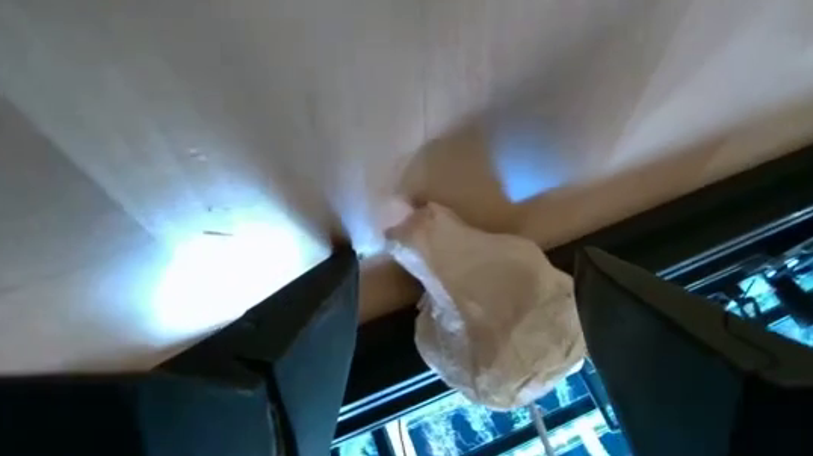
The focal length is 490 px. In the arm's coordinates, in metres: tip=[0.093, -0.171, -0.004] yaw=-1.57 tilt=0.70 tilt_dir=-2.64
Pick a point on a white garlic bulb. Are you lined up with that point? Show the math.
White garlic bulb: at (491, 317)
Spot straight below the gripper: (460, 274)
Gap right in the image ~ 0.002 m
Gap up in the image ~ -0.001 m
Image right, in the arm's axes = (cos(yaw), sin(yaw)) = (cos(-1.57), sin(-1.57)) = (0.001, -1.000)
Image up, in the arm's axes = (-sin(yaw), cos(yaw)) = (1.000, 0.001)
Move = gap right * image right + gap up * image up = 0.002 * (0.001, -1.000) + (-0.001) * (1.000, 0.001) = (-0.001, -0.002) m
Target = tip + move = (0.093, -0.171) + (-0.001, -0.002) = (0.092, -0.173) m
Length of the move = sqrt((-0.001)**2 + (-0.002)**2) = 0.002 m
Lined up (within 0.02 m)? 0.002 < 0.02, so yes
